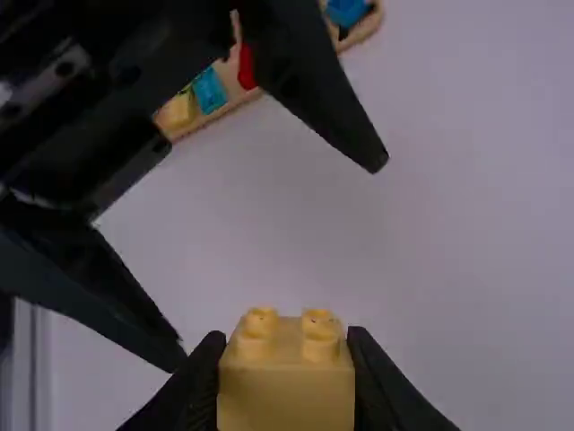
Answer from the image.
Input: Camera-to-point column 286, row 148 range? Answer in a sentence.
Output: The camera is 38.4 cm from point column 286, row 148.
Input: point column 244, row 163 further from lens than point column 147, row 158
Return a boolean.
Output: True
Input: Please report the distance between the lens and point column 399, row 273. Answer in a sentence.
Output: I'd say 30.7 cm.
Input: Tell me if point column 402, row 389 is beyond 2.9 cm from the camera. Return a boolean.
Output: True
